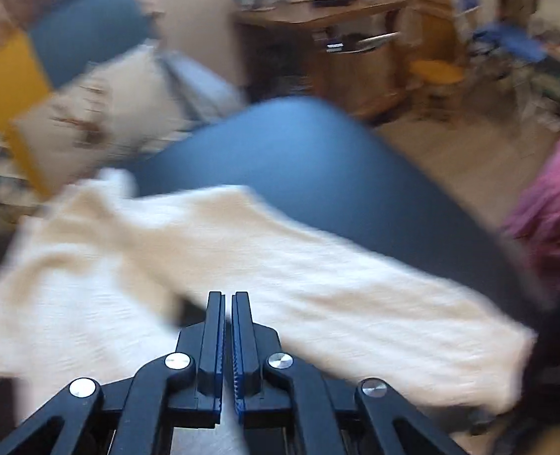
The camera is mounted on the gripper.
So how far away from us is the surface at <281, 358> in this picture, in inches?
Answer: 3.2 inches
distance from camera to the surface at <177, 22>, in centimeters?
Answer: 96.7 centimeters
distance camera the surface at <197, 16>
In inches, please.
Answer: 38.8 inches
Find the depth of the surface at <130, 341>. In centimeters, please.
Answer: 26.0 centimeters
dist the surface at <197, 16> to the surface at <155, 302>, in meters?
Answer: 1.169 meters
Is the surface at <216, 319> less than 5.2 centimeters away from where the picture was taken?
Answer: No
